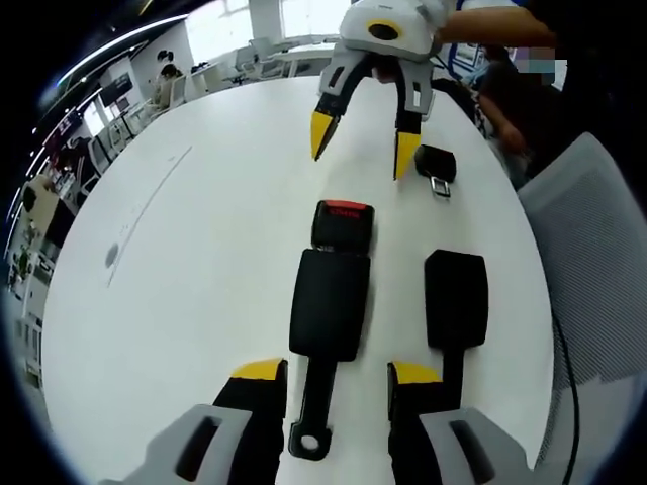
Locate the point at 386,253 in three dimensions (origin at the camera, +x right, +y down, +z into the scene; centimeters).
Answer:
(4.8, -0.5, 18.9)

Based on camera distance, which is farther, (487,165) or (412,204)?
(487,165)

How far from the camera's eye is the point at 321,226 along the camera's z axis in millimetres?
173

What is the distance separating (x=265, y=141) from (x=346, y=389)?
0.332 metres

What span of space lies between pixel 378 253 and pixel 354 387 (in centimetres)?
11.6

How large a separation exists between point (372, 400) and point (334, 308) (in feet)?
0.262

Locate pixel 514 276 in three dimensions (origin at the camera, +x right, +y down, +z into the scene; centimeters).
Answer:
(20.1, 2.0, 17.5)

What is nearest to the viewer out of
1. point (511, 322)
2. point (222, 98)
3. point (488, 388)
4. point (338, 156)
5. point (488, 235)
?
point (488, 388)

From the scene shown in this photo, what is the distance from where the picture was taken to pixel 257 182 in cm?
23.7

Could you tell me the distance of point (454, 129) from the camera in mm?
307

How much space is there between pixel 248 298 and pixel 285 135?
25.2 cm

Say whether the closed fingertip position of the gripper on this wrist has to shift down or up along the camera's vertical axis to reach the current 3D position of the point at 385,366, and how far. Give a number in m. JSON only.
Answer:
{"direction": "down", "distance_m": 0.024}

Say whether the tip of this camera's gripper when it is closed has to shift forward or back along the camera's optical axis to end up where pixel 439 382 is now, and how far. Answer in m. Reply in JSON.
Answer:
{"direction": "back", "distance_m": 0.038}

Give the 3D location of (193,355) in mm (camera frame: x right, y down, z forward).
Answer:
(-125, 87, 147)

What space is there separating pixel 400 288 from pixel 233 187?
0.224m

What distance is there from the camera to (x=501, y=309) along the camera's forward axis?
16.0cm

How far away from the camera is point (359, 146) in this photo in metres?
0.266

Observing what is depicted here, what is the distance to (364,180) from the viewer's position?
0.232 meters

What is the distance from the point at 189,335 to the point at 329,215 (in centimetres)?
16.9

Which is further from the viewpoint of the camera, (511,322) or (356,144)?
(356,144)

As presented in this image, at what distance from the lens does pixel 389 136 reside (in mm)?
280

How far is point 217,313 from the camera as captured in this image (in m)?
0.166

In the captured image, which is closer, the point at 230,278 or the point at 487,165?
the point at 230,278

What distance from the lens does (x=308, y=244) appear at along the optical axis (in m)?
0.195

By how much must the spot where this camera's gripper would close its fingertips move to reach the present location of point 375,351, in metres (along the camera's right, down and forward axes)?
(0.029, 0.013, 0.036)

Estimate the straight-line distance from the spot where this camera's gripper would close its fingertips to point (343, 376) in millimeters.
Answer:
41

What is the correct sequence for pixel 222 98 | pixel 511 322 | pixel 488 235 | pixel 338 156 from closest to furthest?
1. pixel 511 322
2. pixel 488 235
3. pixel 338 156
4. pixel 222 98
